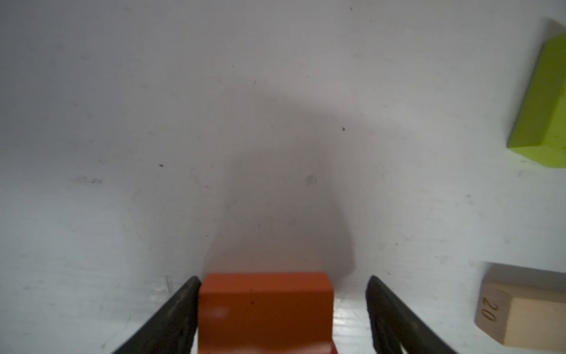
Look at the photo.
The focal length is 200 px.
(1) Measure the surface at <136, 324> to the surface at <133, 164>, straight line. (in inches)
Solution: 2.9 inches.
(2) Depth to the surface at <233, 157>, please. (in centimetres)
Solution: 9.7 centimetres.
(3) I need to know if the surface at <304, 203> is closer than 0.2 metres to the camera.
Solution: Yes.
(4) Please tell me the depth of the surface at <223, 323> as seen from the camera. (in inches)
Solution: 3.4 inches.
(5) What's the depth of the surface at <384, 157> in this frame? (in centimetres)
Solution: 10.3 centimetres.
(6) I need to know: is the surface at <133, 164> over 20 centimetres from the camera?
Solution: No.
